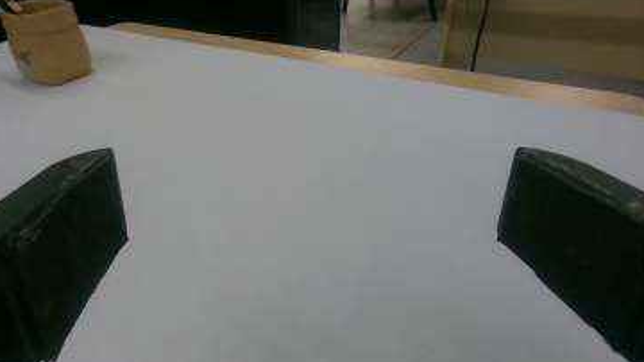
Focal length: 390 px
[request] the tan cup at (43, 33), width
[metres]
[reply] 0.073 m
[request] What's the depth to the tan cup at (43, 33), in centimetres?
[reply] 40.2 cm
